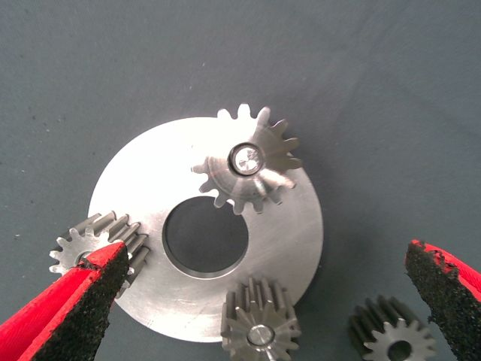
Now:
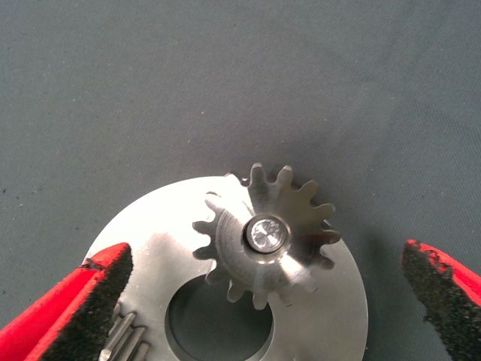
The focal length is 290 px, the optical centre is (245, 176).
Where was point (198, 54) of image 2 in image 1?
[203, 14]
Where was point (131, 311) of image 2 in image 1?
[136, 222]
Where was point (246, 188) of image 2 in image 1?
[233, 120]
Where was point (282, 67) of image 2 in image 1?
[272, 31]
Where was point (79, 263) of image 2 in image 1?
[95, 181]
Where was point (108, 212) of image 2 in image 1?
[121, 141]
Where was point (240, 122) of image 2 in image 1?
[234, 75]
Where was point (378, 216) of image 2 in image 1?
[339, 161]
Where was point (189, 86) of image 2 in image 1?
[193, 40]
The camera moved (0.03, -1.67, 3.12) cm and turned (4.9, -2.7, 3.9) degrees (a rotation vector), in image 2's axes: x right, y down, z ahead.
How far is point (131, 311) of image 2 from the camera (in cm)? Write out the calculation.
Match in image 1: (136, 222)
Lens distortion: small
Corrected for the turn = (136, 222) rotated by (-4.9, 2.7, -3.9) degrees = (154, 254)
Shift in y = 254 − 311 = -57 px
Pixels from centre = 254 − 176 = 78 px
Depth = (focal length × move down − pixels from centre × move ahead) ÷ shift = (290 × (-1.67) − 78 × 3.12) ÷ (-57) = (-484.3 − 243.36) ÷ (-57) = -727.66 ÷ (-57) = 12.8 cm
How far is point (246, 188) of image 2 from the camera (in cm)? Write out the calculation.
Match in image 1: (233, 120)
Lens distortion: small
Corrected for the turn = (233, 120) rotated by (-4.9, 2.7, -3.9) degrees = (244, 146)
Shift in y = 146 − 188 = -42 px
Pixels from centre = 146 − 176 = -30 px
Depth = (focal length × move down − pixels from centre × move ahead) ÷ shift = (290 × (-1.67) − (-30) × 3.12) ÷ (-42) = (-484.3 − (-93.6)) ÷ (-42) = -390.7 ÷ (-42) = 9.3 cm
